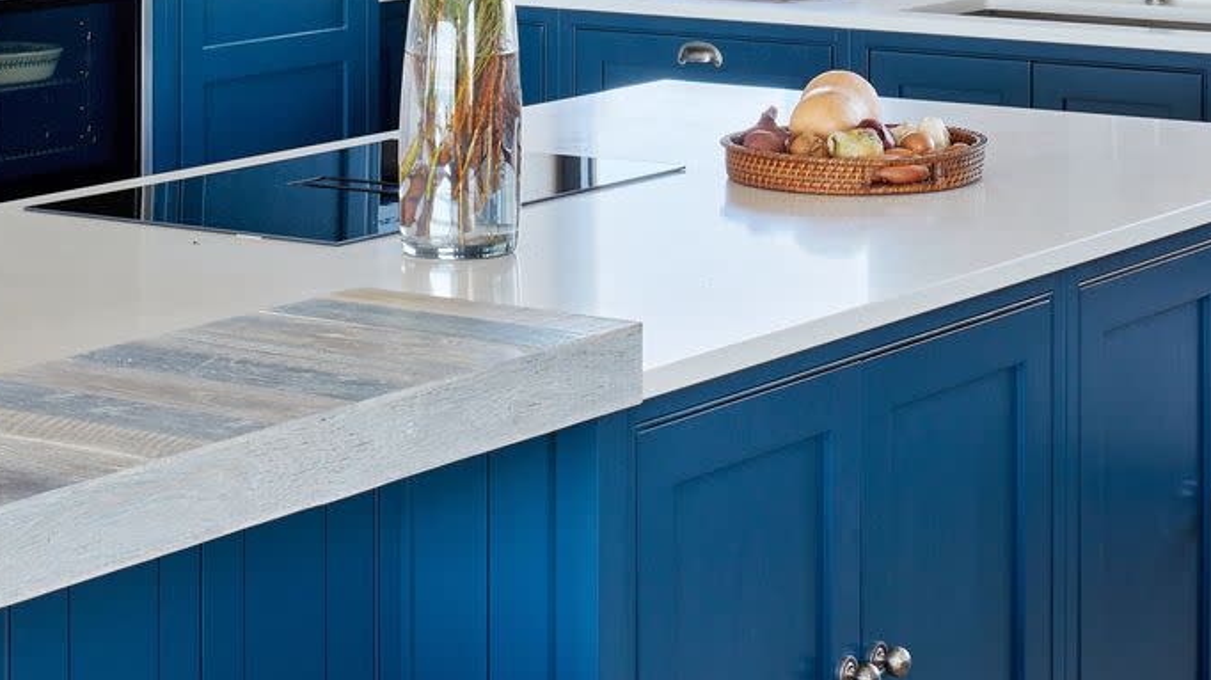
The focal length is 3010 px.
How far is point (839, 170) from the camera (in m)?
3.721
